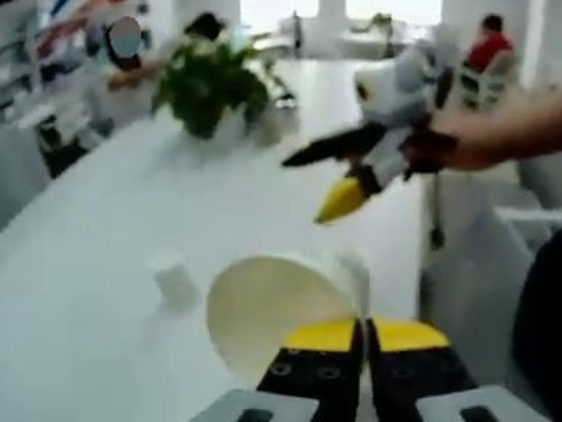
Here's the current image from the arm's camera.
**Give me the range from the camera to point column 421, row 207. No need to be exact.**
Point column 421, row 207 sits about 575 mm away.

**Depth estimate for the paper cup at column 275, row 308, please. No need to be exact.**
Roughly 118 mm.

**From this vantage point, how far off is point column 309, row 227? No need to be exact.**
Around 578 mm.

**Point column 103, row 240 — depth? No need to be exact.**
Estimated at 620 mm.

**Is point column 153, row 204 more remote from the camera than point column 308, row 72? Yes or no?**
no

**what is distance of point column 309, row 19 to the camera
No need to be exact.**
About 4733 mm from the camera.

